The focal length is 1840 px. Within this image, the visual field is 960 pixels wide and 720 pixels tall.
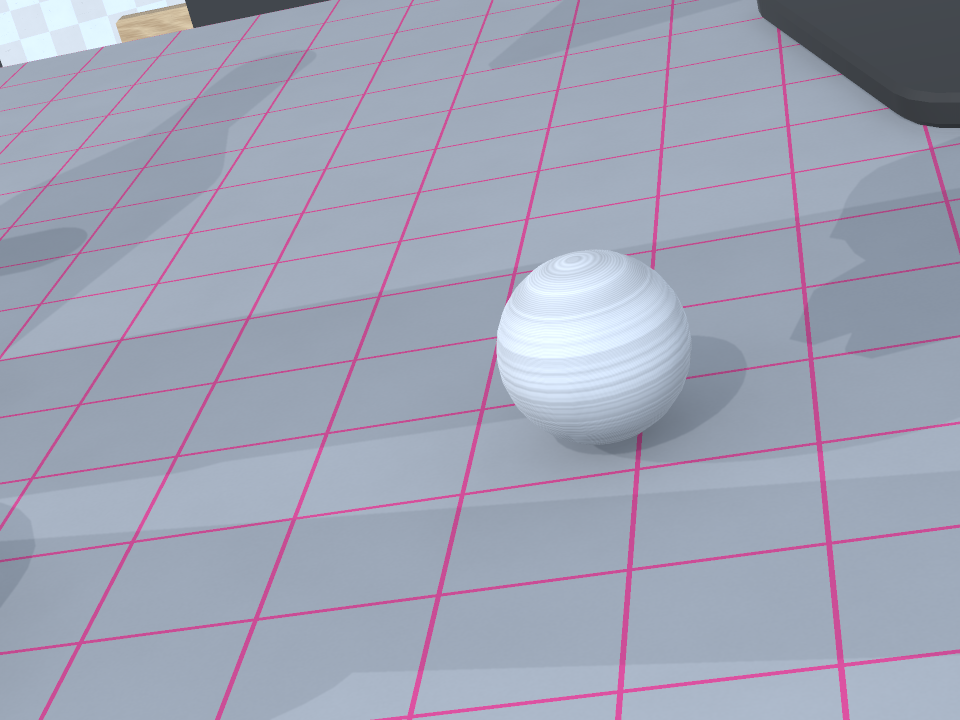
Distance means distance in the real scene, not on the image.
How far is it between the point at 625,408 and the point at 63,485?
0.459 ft

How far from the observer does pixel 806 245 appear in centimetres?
44.6

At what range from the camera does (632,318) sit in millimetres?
359

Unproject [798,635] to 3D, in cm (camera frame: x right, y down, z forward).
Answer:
(5.3, 4.6, 30.7)

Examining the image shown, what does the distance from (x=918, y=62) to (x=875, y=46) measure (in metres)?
0.023

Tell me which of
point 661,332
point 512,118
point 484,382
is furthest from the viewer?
point 512,118

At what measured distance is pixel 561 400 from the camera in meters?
0.362

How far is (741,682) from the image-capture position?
30.0cm

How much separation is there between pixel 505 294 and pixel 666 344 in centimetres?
10.5

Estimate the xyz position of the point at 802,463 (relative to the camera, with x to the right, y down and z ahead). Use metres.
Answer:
(0.062, 0.020, 0.356)

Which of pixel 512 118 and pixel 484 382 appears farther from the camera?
pixel 512 118

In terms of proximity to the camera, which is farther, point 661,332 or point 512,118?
point 512,118

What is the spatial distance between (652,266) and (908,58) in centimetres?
11.7

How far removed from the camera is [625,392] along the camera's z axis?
1.181ft

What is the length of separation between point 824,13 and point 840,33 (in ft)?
0.077

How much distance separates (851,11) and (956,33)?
0.159ft

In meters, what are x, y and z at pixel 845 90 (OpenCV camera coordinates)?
(0.106, -0.079, 0.537)

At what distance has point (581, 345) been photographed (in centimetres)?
35.7

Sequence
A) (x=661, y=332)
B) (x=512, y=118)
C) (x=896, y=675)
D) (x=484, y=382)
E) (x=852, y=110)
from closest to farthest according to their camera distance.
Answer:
(x=896, y=675)
(x=661, y=332)
(x=484, y=382)
(x=852, y=110)
(x=512, y=118)

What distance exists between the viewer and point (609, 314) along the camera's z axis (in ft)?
1.175

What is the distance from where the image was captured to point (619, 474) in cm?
36.9

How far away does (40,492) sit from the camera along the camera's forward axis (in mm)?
423
